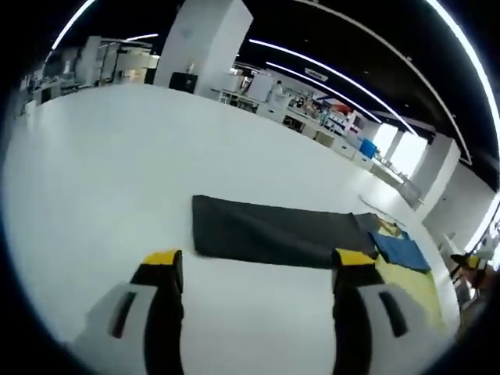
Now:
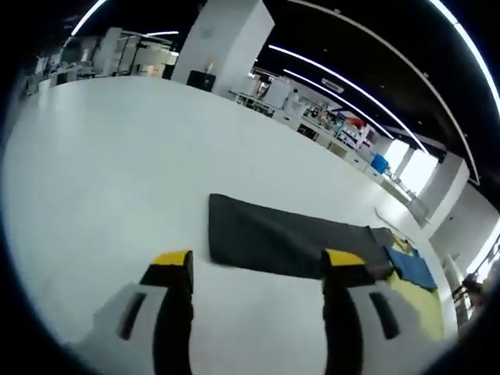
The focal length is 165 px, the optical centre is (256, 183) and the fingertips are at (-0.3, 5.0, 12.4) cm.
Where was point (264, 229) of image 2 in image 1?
[244, 223]
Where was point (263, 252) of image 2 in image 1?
[248, 245]
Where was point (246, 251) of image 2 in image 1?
[231, 244]
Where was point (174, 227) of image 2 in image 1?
[163, 228]
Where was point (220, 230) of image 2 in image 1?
[204, 227]
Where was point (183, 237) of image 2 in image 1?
[169, 236]
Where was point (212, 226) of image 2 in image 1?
[196, 224]
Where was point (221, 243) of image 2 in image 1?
[205, 238]
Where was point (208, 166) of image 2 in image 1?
[191, 169]
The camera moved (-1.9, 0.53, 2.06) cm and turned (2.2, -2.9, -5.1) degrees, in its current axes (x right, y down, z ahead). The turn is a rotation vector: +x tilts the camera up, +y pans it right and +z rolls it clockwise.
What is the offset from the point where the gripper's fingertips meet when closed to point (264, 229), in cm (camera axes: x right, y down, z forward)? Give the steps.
Match in image 1: (244, 223)
Lens distortion: small
With the camera's turn undone = (244, 223) rotated by (-2.2, 2.9, 5.1) degrees = (248, 229)
Shift in x = 248 - 264 = -16 px
Pixels from centre = 248 - 256 = -8 px
Depth = (focal length * move right - pixels from centre * move ahead) / shift = (165 * (-1.9) - (-8) * 2.06) / (-16) = (-313.5 - (-16.48)) / (-16) = -297.02 / (-16) = 18.6 cm
Right of the camera ≈ 1.0 cm
Down from the camera ≈ 5.3 cm
From the fingertips = (right, down, depth) - fingertips = (1.0, 5.3, 18.6) - (-0.3, 5.0, 12.4) = (1.3, 0.3, 6.2) cm
If I closed now, would that point be between the fingertips? no
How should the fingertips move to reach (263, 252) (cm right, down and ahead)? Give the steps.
Match in image 1: (248, 245)
Lens distortion: too large to triangulate
Depth ≈ 15.2 cm
Right of the camera ≈ 0.7 cm
Down from the camera ≈ 6.8 cm
From the fingertips = (right, down, depth) - fingertips = (0.7, 6.8, 15.2) - (-0.3, 5.0, 12.4) = (1.0, 1.8, 2.8) cm
If I closed now, would that point be between the fingertips? no
